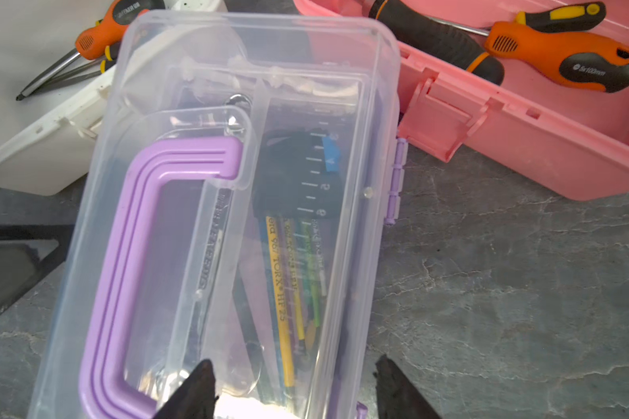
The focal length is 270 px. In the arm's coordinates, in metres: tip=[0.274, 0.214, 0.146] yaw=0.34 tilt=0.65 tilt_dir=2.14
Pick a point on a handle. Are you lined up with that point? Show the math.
Handle: at (116, 283)
Spot straight below the gripper: (320, 318)
Gap right in the image ≈ -0.081 m
Gap up in the image ≈ 0.030 m
Image right, in the arm's axes = (cos(yaw), sin(yaw)) = (cos(0.34), sin(0.34)) = (0.943, 0.333)
Image up, in the arm's axes = (-sin(yaw), cos(yaw)) = (-0.333, 0.943)
Move = gap right × image right + gap up × image up = -0.081 × (0.943, 0.333) + 0.030 × (-0.333, 0.943) = (-0.086, 0.001) m
New position = tip + move = (0.274, 0.214) + (-0.086, 0.001) = (0.188, 0.215) m
Length of the move = √((-0.086)² + 0.001²) = 0.086 m
Lined up (within 0.02 m)? 0.086 ≥ 0.02, so no
